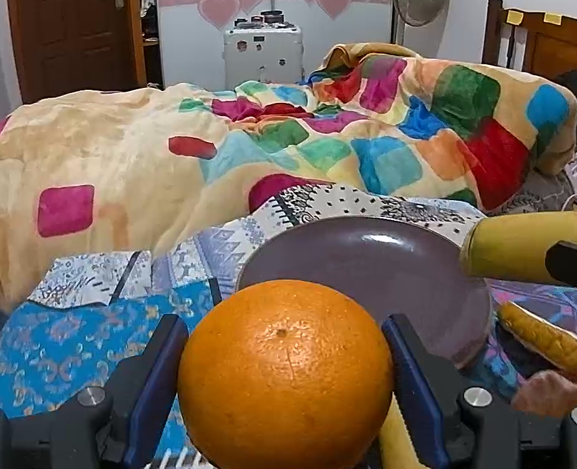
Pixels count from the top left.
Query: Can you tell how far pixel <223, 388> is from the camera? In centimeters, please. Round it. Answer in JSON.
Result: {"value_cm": 9}
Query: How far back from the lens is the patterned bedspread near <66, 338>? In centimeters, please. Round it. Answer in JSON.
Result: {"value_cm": 25}
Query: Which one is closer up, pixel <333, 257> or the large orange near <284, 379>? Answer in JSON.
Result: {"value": "large orange near <284, 379>"}
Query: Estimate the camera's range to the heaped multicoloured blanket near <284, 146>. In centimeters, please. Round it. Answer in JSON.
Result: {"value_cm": 65}
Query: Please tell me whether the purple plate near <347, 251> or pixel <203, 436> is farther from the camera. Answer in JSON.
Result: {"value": "purple plate near <347, 251>"}
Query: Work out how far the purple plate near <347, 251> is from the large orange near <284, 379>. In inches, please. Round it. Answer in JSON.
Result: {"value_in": 10}
